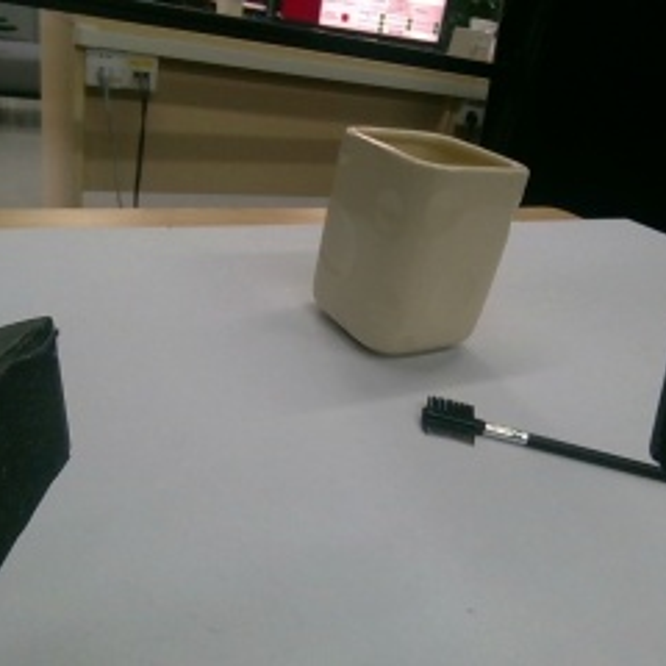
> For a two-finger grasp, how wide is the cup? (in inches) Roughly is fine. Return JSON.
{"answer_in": 4}
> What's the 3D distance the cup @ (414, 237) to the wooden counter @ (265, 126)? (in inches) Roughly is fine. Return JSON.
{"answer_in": 62}
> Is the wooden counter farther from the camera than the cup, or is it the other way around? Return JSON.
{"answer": "wooden counter"}
